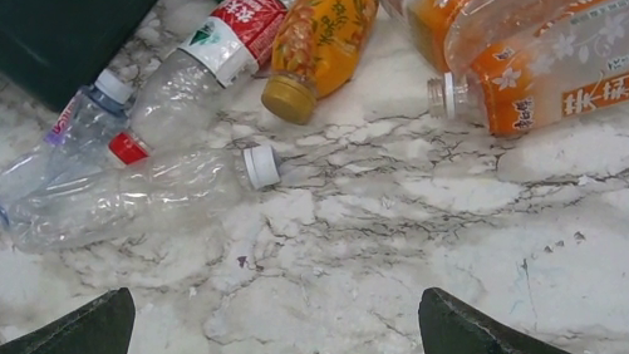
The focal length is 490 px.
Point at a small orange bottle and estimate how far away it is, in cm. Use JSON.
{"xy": [327, 28], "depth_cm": 36.2}
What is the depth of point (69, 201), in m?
0.365
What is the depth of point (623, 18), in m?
0.280
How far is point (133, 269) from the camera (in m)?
0.408
